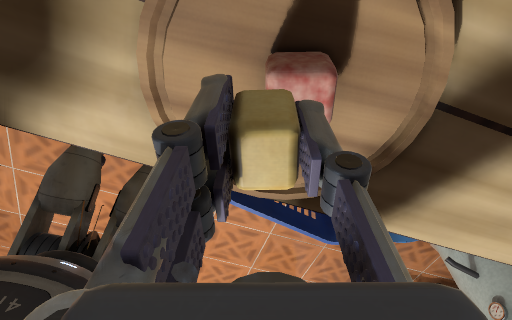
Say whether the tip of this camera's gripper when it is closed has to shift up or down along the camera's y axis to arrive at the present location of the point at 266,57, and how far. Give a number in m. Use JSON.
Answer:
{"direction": "up", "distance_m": 0.063}

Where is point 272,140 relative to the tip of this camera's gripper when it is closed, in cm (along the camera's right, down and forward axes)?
(0.3, 0.3, -1.7)

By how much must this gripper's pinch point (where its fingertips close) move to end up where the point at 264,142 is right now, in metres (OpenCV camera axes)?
(0.000, 0.003, -0.017)

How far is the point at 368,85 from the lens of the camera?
22.7 centimetres

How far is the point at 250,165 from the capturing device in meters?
0.122

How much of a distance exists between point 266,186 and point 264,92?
4.3 centimetres

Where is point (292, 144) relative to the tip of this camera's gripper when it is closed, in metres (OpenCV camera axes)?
(0.010, 0.004, -0.015)

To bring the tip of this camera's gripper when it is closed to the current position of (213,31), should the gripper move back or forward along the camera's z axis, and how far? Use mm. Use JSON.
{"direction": "forward", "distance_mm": 75}

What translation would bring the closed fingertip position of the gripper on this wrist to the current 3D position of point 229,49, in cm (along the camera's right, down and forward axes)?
(-2.2, -6.8, 8.2)

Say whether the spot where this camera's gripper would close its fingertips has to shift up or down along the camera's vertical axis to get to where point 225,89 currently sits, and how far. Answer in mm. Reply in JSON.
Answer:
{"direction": "up", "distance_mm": 18}

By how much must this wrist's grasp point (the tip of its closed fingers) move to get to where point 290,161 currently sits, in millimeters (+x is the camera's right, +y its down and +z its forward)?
(10, 11, -11)

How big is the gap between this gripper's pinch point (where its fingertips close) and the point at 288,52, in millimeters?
99

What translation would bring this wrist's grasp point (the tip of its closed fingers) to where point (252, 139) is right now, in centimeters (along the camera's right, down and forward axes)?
(-0.5, 0.2, -1.7)

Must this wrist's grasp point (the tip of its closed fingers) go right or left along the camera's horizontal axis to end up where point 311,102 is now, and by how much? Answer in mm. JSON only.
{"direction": "right", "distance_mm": 21}

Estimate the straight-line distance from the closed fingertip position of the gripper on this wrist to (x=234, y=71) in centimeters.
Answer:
10.8

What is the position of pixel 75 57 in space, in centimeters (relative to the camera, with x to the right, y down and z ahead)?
(-14.2, -8.0, 23.7)

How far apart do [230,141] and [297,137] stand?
2.6cm

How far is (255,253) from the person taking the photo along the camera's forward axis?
1.615 m

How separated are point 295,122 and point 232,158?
0.029 metres

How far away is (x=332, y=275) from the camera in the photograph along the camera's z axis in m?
1.711
